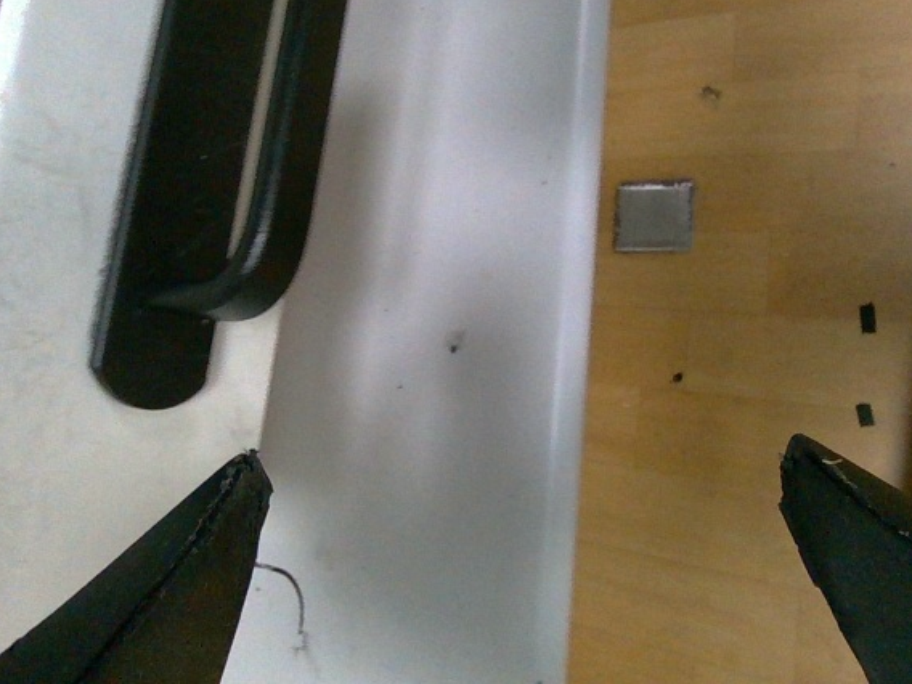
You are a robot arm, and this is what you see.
The sideways and vertical offset from the gripper's axis to the black handle at (207, 187) is 6.3 centimeters to the left and 2.0 centimeters up.
Ignoring sideways offset, the black handle at (207, 187) is ahead of the fingertips along the tool axis by 6.3 centimeters.
